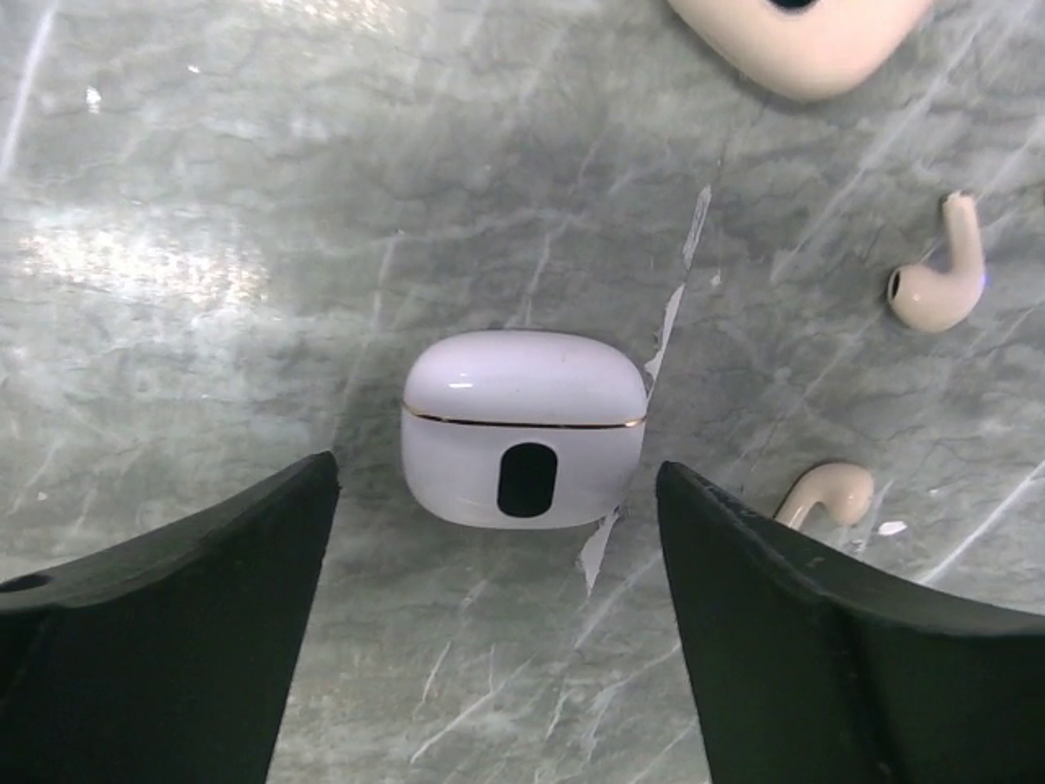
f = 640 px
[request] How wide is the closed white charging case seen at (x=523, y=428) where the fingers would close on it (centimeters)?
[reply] 5.2 cm, roughly.
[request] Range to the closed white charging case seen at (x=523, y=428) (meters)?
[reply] It's roughly 0.132 m from the lens.
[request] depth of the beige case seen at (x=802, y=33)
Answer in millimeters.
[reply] Maybe 110 mm.
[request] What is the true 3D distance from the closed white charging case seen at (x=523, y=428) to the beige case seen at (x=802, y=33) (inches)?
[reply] Estimated: 3.4 in.
